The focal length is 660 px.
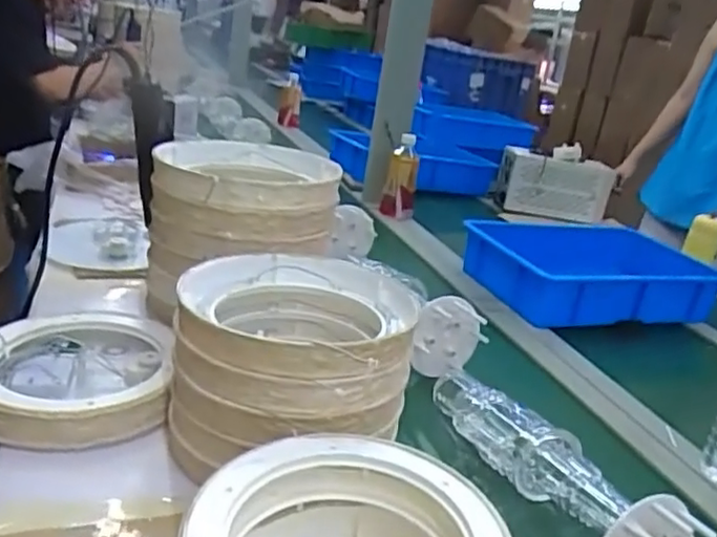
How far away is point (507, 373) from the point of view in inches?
37.32

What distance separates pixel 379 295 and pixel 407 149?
0.869 m

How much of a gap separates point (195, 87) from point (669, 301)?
206.8cm

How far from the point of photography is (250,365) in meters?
0.525

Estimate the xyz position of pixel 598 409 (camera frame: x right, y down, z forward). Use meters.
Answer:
(0.306, 0.180, 0.830)

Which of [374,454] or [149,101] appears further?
[149,101]

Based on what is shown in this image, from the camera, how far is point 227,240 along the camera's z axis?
0.733 metres

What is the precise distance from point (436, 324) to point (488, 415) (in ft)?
0.614

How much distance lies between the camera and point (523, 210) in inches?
67.50

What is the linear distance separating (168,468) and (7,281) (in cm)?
135.3

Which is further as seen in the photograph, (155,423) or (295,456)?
(155,423)

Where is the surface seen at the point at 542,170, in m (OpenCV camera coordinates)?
(0.454, -0.242, 1.618)

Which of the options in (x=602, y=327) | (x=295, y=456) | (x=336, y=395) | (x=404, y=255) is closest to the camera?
(x=295, y=456)

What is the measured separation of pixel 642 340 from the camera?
1094 mm

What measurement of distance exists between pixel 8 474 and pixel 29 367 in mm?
135

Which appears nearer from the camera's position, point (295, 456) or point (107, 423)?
point (295, 456)

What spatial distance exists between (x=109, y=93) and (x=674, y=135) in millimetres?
1799

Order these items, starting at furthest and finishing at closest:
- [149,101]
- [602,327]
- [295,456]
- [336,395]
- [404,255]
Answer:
1. [404,255]
2. [602,327]
3. [149,101]
4. [336,395]
5. [295,456]

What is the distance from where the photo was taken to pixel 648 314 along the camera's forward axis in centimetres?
110.1

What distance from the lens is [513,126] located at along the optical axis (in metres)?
2.145

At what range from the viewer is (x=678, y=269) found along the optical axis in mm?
1115

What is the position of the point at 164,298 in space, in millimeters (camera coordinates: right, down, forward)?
(-228, 35, 793)

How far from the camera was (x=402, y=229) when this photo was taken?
59.55 inches
